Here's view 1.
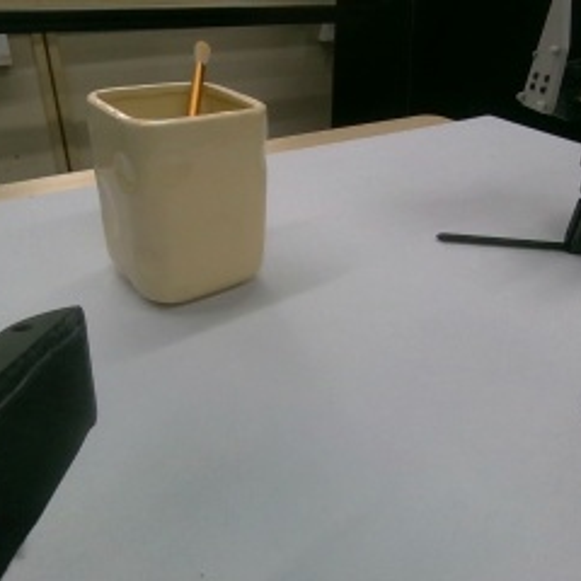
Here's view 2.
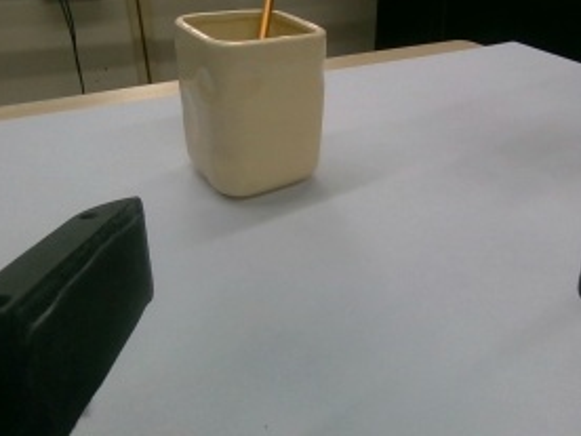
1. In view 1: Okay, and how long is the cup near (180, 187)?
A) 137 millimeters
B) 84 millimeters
A
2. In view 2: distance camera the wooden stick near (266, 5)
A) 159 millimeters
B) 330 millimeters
B
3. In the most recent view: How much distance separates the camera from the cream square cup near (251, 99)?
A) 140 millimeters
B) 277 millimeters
B
